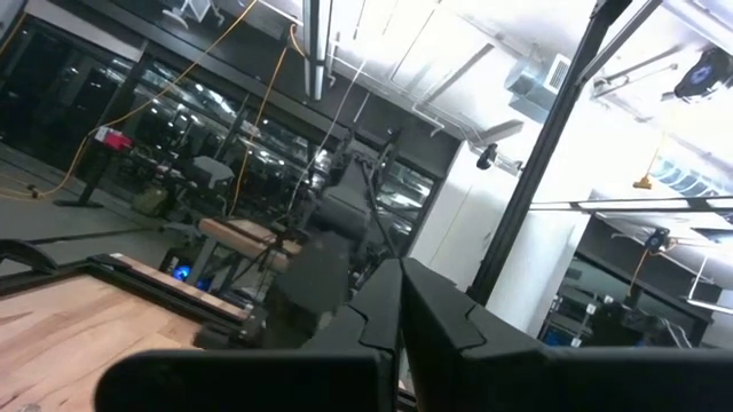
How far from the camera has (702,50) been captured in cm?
234.9

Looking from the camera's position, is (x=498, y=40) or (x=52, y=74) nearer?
(x=498, y=40)

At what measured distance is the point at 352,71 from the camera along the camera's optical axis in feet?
16.266

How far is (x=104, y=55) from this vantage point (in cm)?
458.3

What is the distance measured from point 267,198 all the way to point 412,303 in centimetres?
479.5

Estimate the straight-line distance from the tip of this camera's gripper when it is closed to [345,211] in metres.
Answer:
0.348

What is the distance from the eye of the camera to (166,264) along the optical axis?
2374mm

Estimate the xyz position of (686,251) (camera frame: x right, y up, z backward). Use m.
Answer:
(4.200, -0.551, -4.842)

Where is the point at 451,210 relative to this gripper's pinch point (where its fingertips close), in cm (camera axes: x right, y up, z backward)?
(113.0, 1.3, -500.1)

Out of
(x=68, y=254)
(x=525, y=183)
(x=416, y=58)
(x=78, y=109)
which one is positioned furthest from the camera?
(x=78, y=109)

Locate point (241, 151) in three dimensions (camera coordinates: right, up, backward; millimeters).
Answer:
(-1634, 741, -4730)

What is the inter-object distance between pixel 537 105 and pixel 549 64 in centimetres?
32.8

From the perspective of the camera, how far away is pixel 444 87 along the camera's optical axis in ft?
13.995

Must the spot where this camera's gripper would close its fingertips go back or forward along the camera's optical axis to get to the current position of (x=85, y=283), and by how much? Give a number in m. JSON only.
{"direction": "forward", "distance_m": 0.536}

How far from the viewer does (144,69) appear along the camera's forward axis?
4656 millimetres

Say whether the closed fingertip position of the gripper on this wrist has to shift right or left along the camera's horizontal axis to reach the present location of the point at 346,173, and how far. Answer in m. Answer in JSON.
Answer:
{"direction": "left", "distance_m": 0.044}

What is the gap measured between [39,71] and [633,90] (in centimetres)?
627.4

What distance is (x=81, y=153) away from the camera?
166.34 inches

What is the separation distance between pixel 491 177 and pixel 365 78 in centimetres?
222.2

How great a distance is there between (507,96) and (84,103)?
4.858 meters

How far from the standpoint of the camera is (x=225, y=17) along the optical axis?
4.889 m

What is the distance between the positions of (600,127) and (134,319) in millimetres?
3894

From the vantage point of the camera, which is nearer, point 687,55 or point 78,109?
point 687,55

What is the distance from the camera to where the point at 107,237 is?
137.82 inches

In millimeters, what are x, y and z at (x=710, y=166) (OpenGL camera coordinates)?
(3000, 378, -3217)

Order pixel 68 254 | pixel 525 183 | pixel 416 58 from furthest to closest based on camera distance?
1. pixel 416 58
2. pixel 68 254
3. pixel 525 183

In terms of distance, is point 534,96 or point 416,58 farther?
point 416,58
